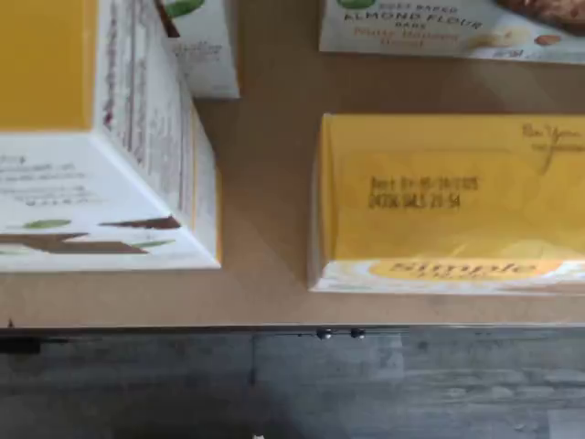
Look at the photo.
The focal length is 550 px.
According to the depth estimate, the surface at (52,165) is 10.9 cm from the camera.
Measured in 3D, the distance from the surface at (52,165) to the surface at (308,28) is 23.1 cm.
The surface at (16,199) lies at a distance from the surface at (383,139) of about 9.8 cm.
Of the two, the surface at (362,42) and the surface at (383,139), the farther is the surface at (362,42).
